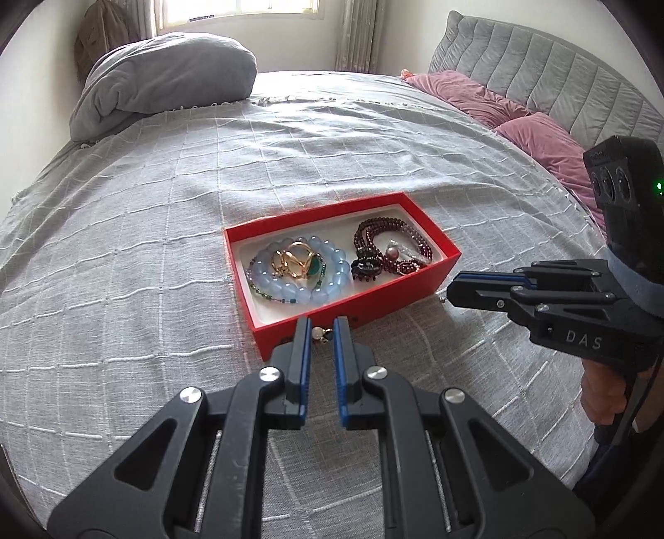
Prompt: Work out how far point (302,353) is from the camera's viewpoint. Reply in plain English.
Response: The camera sees point (302,353) at a depth of 9.1cm.

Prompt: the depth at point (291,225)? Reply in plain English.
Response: Seen from the camera, point (291,225) lies at a depth of 21.5cm.

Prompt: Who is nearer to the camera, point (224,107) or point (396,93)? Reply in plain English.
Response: Of point (224,107) and point (396,93), nearest the camera position is point (224,107).

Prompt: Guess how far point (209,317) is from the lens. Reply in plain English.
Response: The distance from the camera to point (209,317) is 19.8cm.

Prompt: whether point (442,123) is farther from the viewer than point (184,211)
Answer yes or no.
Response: Yes.

